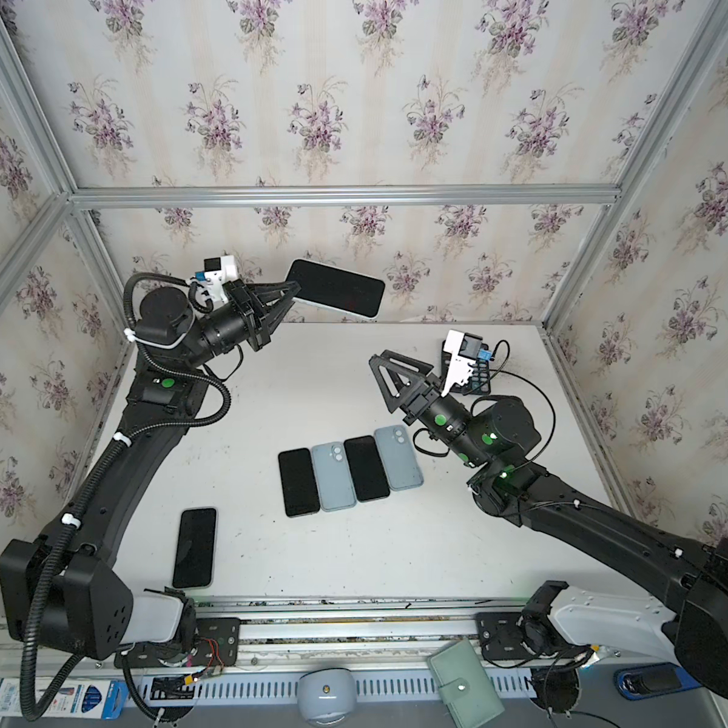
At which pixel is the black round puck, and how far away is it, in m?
(557, 685), 0.720 m
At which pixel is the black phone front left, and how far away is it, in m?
(193, 567), 0.807 m
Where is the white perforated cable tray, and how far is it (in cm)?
(399, 684), 71.0 cm
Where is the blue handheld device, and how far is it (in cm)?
(643, 682), 66.4 cm
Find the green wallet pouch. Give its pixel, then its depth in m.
(459, 674), 0.708 m
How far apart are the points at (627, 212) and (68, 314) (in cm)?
128.1
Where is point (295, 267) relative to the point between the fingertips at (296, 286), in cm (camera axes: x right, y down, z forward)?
-0.3, -3.3, 2.1
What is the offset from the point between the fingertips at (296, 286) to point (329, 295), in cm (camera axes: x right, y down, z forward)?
4.9, 1.4, -0.4
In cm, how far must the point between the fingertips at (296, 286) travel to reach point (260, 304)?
7.1
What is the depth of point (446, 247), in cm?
113.1
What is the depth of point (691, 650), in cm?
43.3
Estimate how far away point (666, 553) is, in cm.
45.1
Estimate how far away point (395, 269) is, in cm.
118.1
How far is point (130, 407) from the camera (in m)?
0.525
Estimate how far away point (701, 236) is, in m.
0.816
